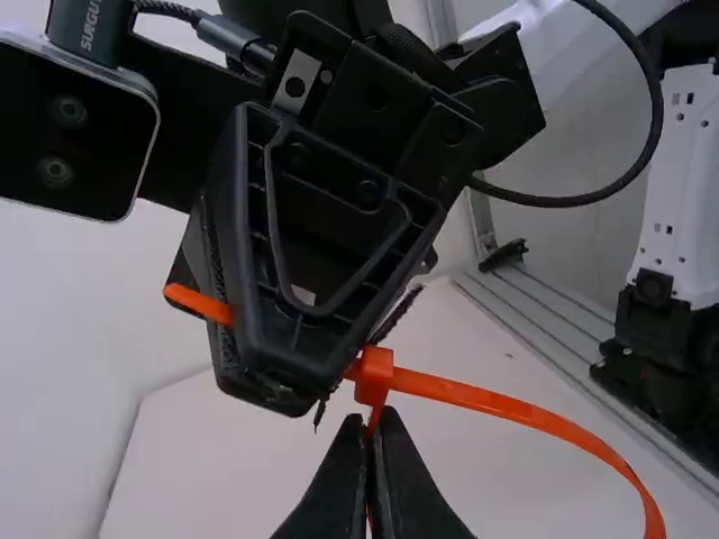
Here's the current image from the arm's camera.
the surface at (527, 138) camera depth ... 0.23 m
straight-line distance the surface at (701, 352) to the surface at (566, 463) ... 0.19 m
est. distance the surface at (527, 138) to the surface at (256, 449) ... 0.60 m
the surface at (124, 327) depth (from camera) ... 0.83 m
depth difference (the surface at (271, 417) farther than the surface at (566, 463)) ... 0.22 m
3D distance between the surface at (271, 417) and the surface at (81, 277) ... 0.43 m
d_depth(the surface at (81, 277), the surface at (256, 449)) ... 0.12 m
